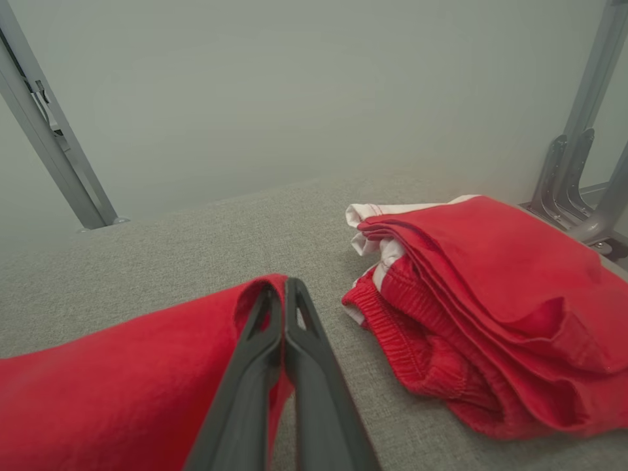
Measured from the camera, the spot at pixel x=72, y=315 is 21.7cm away.
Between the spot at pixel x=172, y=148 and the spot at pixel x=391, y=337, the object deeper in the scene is the spot at pixel x=172, y=148.
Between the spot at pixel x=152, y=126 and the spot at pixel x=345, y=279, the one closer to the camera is the spot at pixel x=345, y=279.
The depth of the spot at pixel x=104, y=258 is 28.5cm.
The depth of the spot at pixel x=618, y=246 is 70.9cm.
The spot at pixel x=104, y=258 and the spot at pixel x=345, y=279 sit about 22.6cm from each other.
